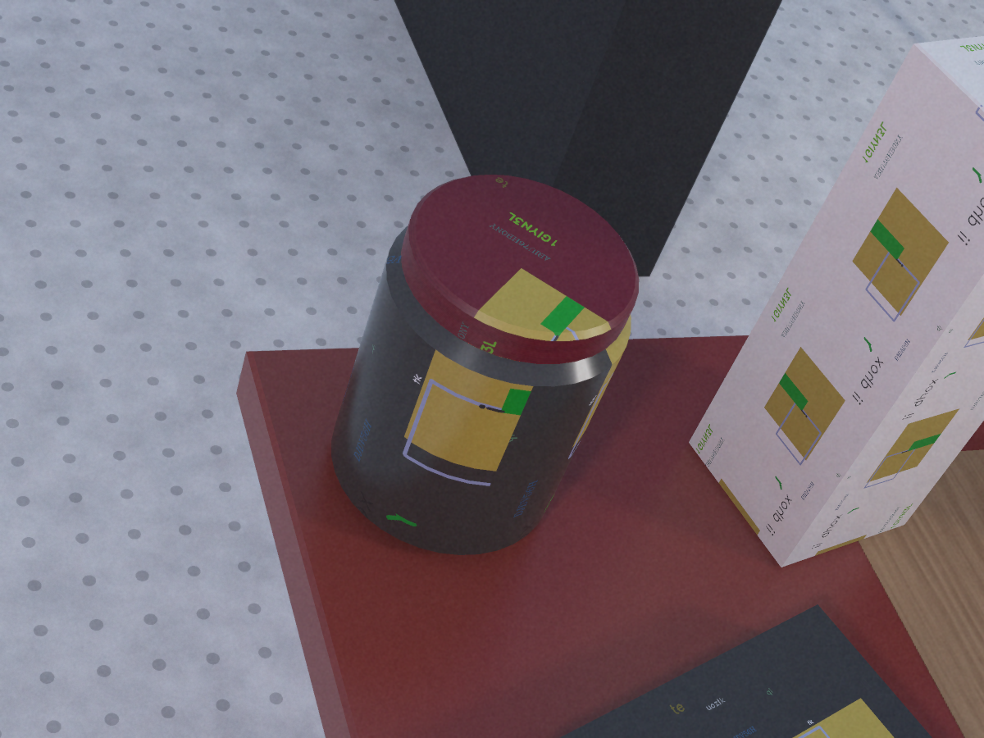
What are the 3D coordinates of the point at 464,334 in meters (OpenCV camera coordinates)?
(-0.009, -0.011, 0.491)

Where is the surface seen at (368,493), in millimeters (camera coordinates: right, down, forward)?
(-45, 46, 554)

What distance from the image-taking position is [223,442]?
4.772ft

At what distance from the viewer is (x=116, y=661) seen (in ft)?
4.137

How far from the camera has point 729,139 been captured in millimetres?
2068

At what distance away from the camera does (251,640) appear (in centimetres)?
131.1

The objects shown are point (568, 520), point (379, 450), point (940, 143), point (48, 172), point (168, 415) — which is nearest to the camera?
point (940, 143)

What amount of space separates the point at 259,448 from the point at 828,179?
1595 millimetres

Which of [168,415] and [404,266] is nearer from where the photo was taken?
[404,266]

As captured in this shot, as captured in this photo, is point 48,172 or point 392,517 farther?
point 48,172

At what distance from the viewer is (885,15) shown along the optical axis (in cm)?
244.8

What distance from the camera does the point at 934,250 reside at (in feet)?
1.680

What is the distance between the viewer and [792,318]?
57.7cm

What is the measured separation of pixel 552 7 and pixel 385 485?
3.828ft

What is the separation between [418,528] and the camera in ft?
1.810

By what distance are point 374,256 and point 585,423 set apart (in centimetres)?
118.3

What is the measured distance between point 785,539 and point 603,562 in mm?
76
